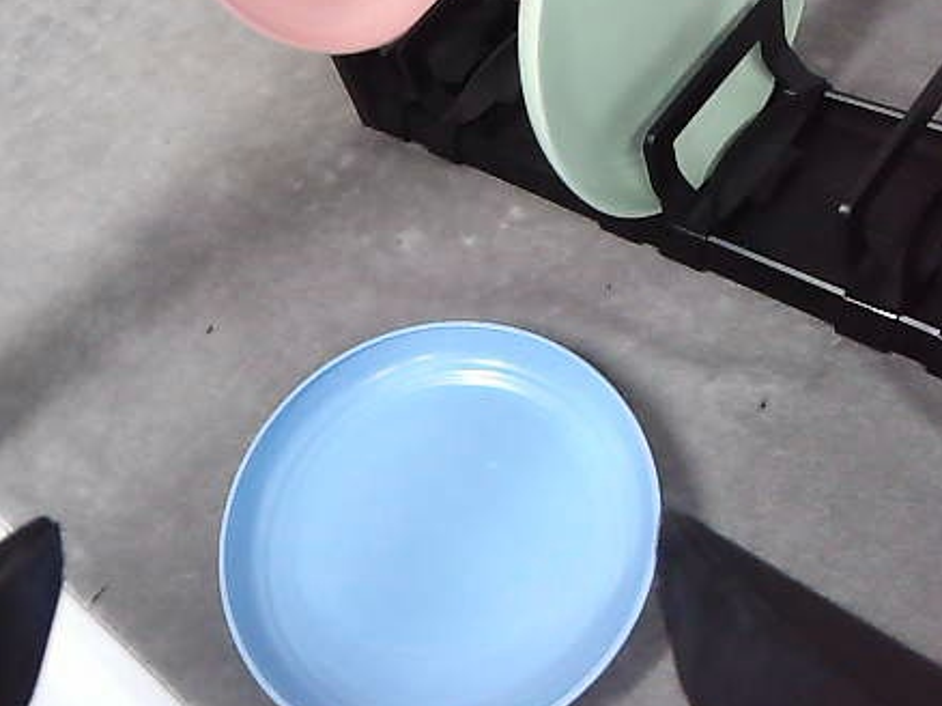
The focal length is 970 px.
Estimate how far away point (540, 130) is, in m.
0.41
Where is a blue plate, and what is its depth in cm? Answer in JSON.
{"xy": [439, 521], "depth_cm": 44.0}
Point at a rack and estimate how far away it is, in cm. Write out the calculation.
Pixel: (807, 220)
Endpoints: (673, 256), (782, 10)
Size in the image = √((782 - 673)² + (256 - 10)²) = 269 px
True size ≈ 13.0 cm
Distance = focal length × true size / size in the image = 970 × 13.0 / 269 = 46.9 cm
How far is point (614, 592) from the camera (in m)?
0.39
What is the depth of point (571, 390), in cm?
44.6
